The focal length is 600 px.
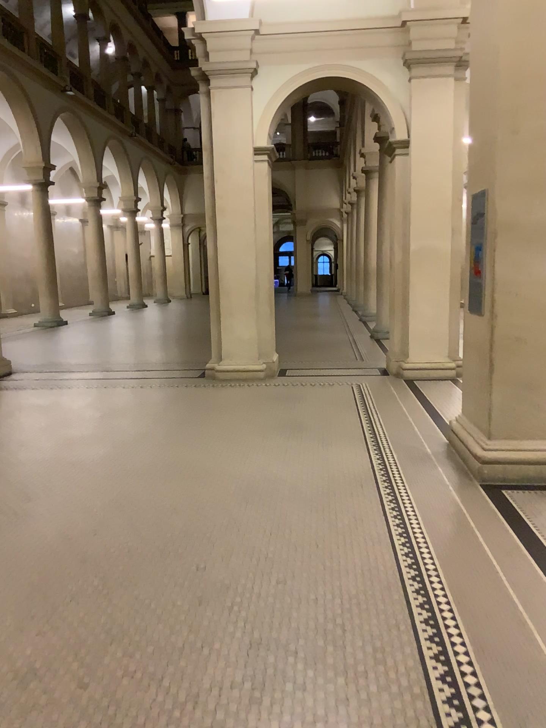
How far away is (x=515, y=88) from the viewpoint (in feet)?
13.2

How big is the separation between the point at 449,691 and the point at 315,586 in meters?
0.88

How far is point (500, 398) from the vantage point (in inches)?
170

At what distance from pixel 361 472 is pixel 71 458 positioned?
2.32m

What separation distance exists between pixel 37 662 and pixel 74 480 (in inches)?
82.2

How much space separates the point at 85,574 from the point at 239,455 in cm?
197

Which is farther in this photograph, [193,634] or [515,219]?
[515,219]

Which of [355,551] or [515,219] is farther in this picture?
[515,219]

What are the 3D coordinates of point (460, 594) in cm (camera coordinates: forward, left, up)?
(285, -89, -113)

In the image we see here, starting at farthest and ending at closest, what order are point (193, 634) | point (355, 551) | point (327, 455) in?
point (327, 455), point (355, 551), point (193, 634)

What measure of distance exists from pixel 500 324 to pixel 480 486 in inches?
44.9

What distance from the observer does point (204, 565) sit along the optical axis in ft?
10.5

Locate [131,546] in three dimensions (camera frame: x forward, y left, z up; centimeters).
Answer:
(343, 80, -108)

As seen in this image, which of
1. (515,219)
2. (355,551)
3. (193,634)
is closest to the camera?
(193,634)

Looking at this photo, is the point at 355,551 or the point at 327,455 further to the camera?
the point at 327,455

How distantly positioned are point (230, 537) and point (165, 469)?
1.27 m

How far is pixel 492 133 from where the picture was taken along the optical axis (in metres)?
4.29

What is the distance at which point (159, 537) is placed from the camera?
11.6 feet

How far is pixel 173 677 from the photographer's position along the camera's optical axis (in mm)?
2340

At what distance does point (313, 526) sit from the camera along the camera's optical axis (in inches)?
144

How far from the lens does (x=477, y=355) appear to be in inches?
172

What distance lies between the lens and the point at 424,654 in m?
2.43

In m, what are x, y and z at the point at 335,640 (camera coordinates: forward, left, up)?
(2.54, -0.27, -1.19)
